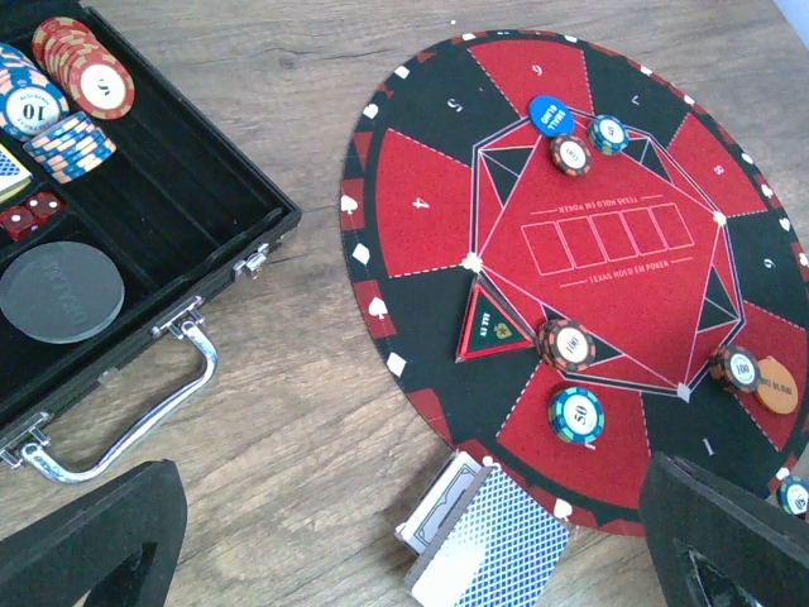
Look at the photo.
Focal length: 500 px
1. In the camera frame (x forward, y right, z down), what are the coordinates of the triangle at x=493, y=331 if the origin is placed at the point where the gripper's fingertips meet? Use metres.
0.272, 0.061, -0.017
